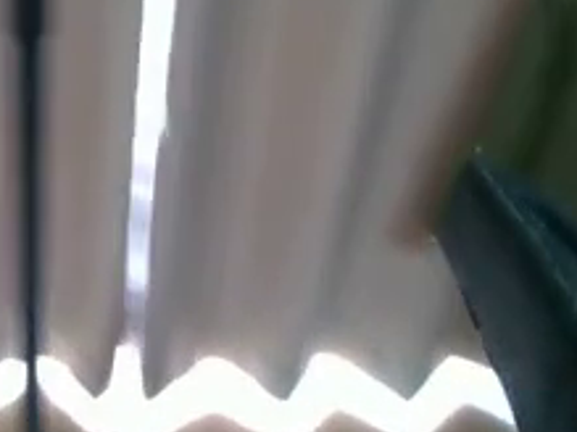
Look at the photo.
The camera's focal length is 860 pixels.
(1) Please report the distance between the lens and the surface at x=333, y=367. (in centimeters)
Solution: 108.5 cm
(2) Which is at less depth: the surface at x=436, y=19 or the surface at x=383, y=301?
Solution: the surface at x=436, y=19
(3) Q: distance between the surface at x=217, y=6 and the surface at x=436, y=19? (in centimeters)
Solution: 18.9 cm
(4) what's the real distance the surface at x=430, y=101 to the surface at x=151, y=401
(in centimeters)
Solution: 49.7 cm
